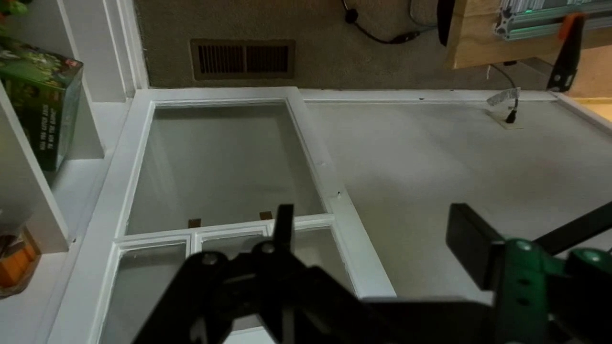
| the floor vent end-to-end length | 326 mm. |
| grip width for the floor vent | 120 mm. |
